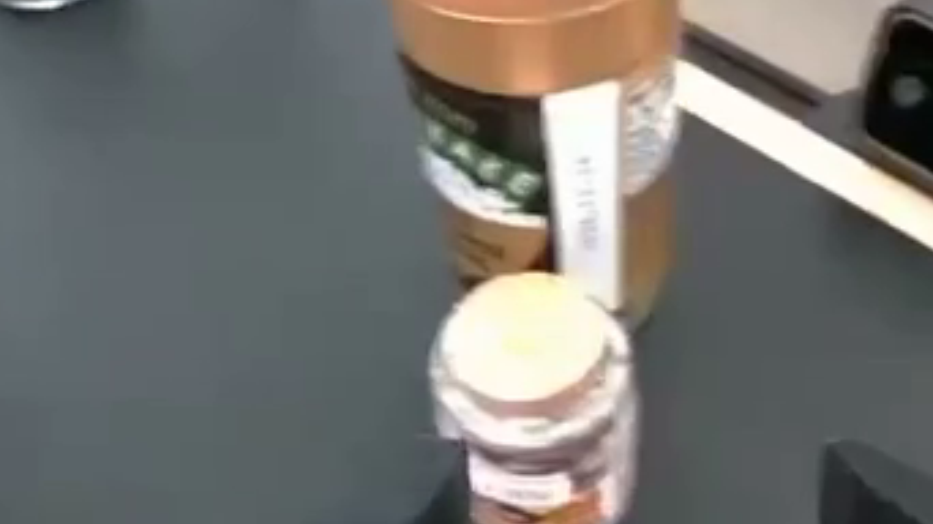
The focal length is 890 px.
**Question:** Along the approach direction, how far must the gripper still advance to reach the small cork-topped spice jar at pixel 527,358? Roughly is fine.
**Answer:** 6 cm

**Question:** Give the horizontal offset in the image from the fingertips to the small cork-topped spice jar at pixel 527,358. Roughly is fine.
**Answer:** left: 2 cm

